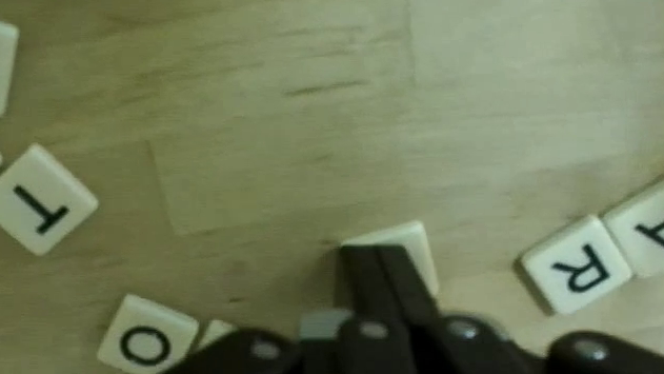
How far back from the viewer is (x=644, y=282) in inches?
7.45

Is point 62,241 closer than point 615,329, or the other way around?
point 62,241

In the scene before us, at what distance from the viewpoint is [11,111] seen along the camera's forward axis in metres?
0.151

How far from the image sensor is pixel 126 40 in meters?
0.150

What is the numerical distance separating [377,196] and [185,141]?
43 mm

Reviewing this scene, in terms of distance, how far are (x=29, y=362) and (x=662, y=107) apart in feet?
0.497

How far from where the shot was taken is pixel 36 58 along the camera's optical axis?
148 millimetres

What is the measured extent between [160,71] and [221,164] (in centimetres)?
2.4

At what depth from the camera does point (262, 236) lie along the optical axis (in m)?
0.171

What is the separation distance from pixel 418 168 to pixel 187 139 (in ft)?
0.163

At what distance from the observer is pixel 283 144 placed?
0.163 m

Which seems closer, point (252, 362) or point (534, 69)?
point (252, 362)

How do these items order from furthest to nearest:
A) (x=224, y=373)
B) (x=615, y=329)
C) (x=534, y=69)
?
(x=615, y=329), (x=534, y=69), (x=224, y=373)

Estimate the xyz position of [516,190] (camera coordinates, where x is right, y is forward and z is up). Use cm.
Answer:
(3.9, 17.5, -0.1)

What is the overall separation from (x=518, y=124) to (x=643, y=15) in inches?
1.21

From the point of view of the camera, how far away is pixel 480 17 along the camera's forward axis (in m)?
0.158

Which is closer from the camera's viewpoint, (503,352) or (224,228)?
(503,352)

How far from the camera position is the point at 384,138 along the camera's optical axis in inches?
6.53

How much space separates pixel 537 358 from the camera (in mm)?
133

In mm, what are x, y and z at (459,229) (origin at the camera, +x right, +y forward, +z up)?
(28, 177, -10)

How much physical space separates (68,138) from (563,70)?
0.335ft

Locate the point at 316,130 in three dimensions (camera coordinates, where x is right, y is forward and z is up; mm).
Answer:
(-4, 163, 12)

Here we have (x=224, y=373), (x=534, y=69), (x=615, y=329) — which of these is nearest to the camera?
(x=224, y=373)
